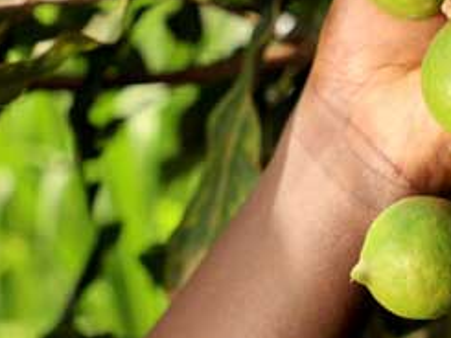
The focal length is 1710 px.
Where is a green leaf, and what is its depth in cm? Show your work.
Position in the image: (221, 169)
Edges: (173, 287), (265, 21)
Span in the image = √((265 - 173)² + (287 - 21)²) = 281 px
Actual span ≈ 10.4 cm
Distance from the camera = focal length · actual span / span in the image = 1710 · 10.4 / 281 = 63.3 cm
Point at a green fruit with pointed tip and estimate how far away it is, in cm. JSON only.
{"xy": [420, 256], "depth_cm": 45.8}
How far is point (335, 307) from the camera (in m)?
0.579
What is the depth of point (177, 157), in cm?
77.5
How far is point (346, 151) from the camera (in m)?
0.572
